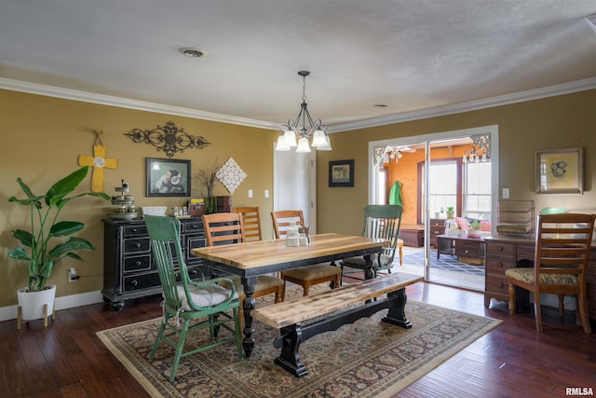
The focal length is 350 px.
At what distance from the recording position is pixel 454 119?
4551 millimetres

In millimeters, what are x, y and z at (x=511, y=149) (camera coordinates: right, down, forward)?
(2468, -570, 4090)

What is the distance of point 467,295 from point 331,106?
9.28ft

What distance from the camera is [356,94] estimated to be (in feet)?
13.1

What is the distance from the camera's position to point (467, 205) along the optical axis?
603cm

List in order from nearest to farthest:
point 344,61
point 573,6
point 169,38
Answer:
point 573,6 → point 169,38 → point 344,61

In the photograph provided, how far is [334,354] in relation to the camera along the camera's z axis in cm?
264

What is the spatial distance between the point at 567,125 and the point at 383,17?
2735 mm

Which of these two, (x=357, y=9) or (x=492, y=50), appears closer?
(x=357, y=9)

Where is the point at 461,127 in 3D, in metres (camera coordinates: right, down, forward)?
(2.07, -0.91, 4.48)

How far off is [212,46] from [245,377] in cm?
236

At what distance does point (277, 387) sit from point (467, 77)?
10.4 feet

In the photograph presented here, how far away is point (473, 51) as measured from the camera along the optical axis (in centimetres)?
277

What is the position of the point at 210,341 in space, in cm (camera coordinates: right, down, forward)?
(-71, 116, 287)

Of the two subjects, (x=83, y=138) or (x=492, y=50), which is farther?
(x=83, y=138)

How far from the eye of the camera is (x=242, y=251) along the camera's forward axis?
9.40 feet

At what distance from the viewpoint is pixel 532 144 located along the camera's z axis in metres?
3.94

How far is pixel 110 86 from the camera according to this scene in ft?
11.9

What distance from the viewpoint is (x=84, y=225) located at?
3736mm

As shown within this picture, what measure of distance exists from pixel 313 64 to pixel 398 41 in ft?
2.48

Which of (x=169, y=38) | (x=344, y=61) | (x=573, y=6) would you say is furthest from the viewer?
(x=344, y=61)

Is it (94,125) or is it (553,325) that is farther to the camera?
(94,125)

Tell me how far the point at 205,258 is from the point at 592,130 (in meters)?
3.92
